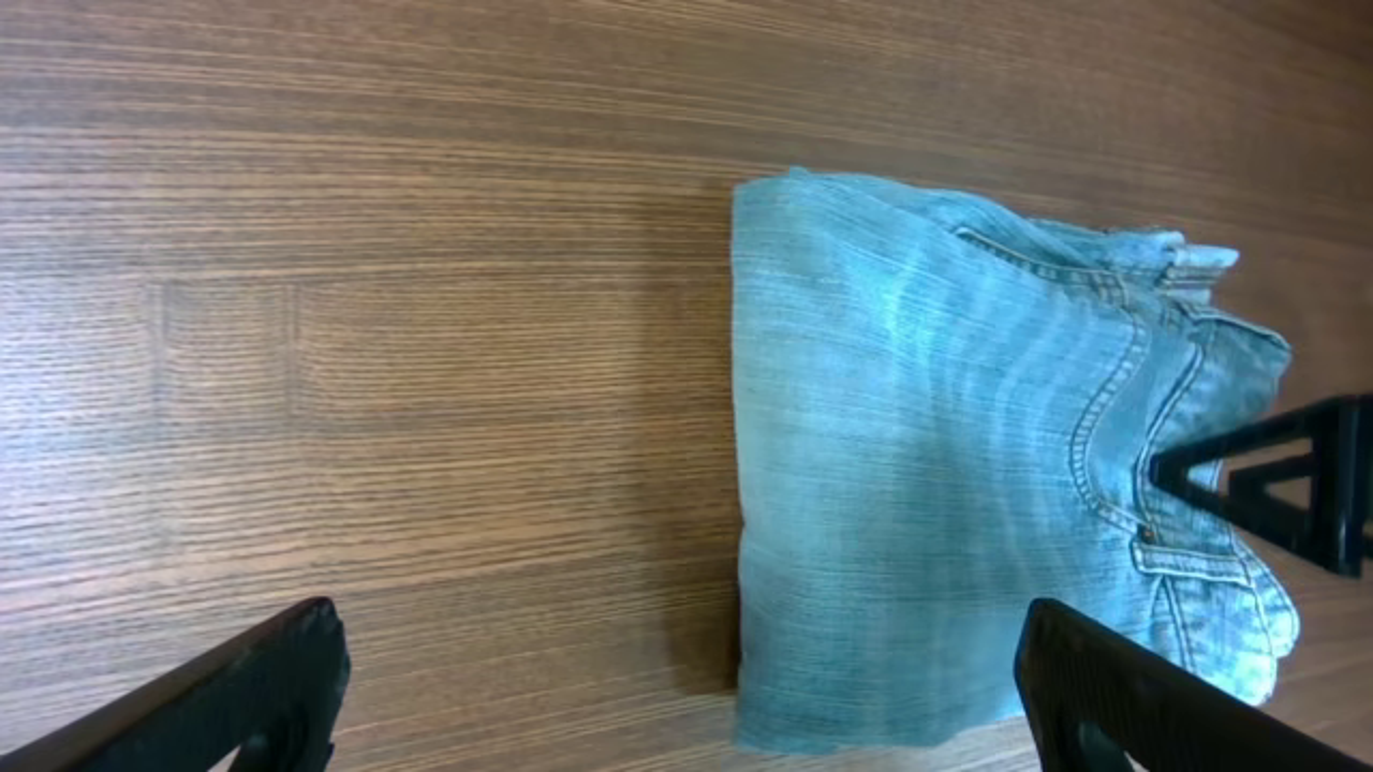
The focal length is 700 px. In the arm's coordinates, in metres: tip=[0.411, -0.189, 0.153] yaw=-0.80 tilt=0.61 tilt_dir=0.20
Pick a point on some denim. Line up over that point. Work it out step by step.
Denim: at (983, 350)
Where the gripper would land: (522, 500)
Gap right in the picture ≈ 0.185 m
Gap up in the picture ≈ 0.060 m
Picture right, in the arm's axes = (cos(yaw), sin(yaw)) = (cos(-0.80), sin(-0.80)) = (0.697, -0.717)
Picture up, in the arm's axes = (-sin(yaw), cos(yaw)) = (0.717, 0.697)
Move = gap right × picture right + gap up × picture up = 0.185 × (0.697, -0.717) + 0.060 × (0.717, 0.697) = (0.172, -0.091) m
Goal = tip + move = (0.411, -0.189) + (0.172, -0.091) = (0.583, -0.280) m
Length of the move = √(0.172² + (-0.091)²) = 0.195 m
Lined up before moving (within 0.02 m)? 0.195 ≥ 0.02, so no
